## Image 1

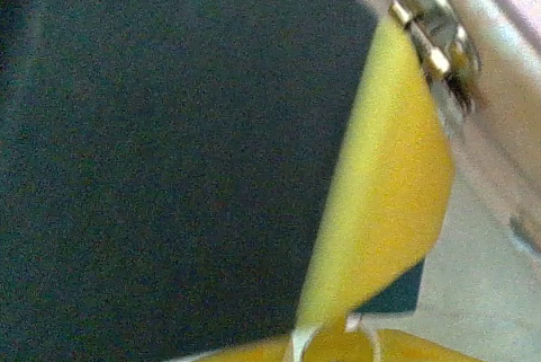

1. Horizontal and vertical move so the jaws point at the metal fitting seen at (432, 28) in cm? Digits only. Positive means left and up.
[-1.4, +6.5]
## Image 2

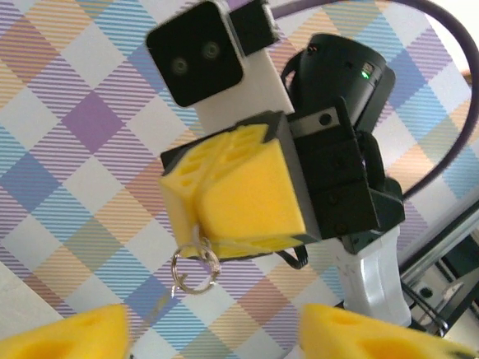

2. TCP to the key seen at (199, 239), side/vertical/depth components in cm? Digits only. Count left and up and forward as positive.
[+0.4, +2.0, +1.3]
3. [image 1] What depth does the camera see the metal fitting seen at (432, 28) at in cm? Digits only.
6.3
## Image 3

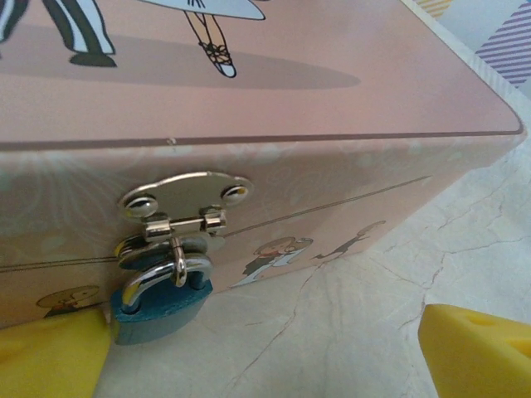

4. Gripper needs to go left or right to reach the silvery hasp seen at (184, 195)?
left
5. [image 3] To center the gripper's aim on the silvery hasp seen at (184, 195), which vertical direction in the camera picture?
up
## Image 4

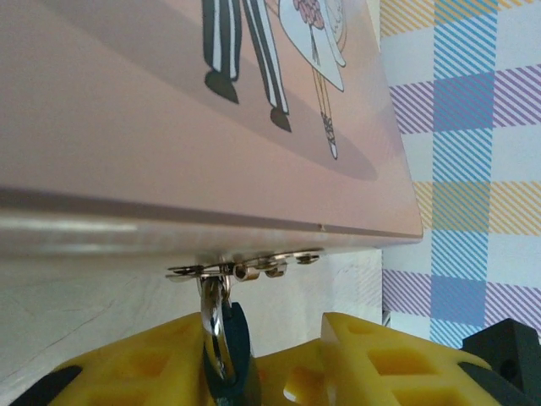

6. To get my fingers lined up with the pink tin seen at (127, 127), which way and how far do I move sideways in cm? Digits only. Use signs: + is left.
+1.9
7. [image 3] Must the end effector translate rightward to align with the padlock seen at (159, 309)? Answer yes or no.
No.
